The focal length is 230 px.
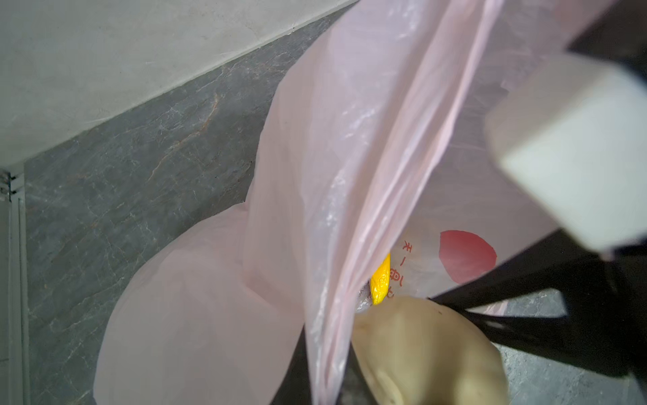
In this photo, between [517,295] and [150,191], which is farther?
[150,191]

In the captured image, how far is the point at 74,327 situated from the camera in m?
0.294

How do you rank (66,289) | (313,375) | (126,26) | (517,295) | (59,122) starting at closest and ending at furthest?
(313,375)
(517,295)
(66,289)
(126,26)
(59,122)

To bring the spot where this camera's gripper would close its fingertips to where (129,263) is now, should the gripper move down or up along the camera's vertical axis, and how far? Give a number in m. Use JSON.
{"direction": "down", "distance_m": 0.043}

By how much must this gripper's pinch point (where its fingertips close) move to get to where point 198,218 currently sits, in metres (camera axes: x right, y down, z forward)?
(-0.183, -0.014, 0.239)

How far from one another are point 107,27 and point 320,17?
357 mm

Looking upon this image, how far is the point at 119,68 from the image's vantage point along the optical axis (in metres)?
0.383

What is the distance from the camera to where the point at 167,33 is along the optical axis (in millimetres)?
380

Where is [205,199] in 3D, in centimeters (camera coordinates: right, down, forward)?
(-17.8, 1.1, 34.2)

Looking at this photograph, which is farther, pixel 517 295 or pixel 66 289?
pixel 66 289

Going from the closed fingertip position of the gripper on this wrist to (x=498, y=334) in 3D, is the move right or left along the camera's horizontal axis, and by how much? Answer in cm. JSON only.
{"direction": "right", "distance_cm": 9.3}

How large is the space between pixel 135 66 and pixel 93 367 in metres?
0.421

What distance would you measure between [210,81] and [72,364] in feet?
1.403

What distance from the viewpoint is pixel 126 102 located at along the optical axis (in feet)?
1.375

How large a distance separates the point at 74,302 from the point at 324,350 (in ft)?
1.372

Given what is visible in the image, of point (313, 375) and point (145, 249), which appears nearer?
point (313, 375)

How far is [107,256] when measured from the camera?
1.061ft

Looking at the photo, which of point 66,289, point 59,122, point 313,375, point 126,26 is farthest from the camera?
point 59,122

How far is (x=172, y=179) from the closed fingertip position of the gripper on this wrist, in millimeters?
362

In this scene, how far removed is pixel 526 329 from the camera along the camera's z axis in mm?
114

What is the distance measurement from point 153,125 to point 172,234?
19.6cm

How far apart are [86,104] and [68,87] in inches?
1.27

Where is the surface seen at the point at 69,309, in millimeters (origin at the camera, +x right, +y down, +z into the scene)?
(-339, 147, 302)

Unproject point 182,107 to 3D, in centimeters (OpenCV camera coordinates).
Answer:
(-25.3, -14.1, 40.7)

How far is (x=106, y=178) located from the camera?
1.207 feet

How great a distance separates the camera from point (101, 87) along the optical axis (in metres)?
0.389

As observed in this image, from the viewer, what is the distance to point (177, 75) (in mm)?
430
